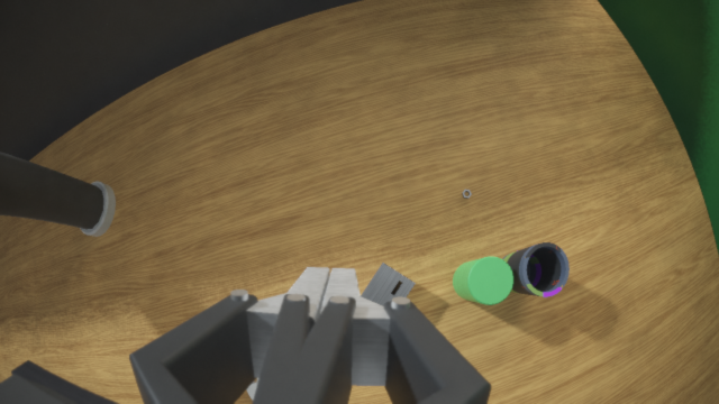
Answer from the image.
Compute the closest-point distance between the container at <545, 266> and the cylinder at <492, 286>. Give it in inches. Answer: 0.3 inches
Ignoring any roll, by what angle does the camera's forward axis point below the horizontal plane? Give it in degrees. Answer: 75°
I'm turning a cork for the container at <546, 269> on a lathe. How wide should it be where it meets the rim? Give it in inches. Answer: 1.7 inches
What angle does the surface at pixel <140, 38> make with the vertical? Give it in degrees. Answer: 0°
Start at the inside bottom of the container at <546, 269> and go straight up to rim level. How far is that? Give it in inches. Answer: 3.2 inches
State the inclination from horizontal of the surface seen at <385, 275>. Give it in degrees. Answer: 0°
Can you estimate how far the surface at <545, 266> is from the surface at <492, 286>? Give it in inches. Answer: 3.3 inches
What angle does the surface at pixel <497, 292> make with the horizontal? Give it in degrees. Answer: 0°
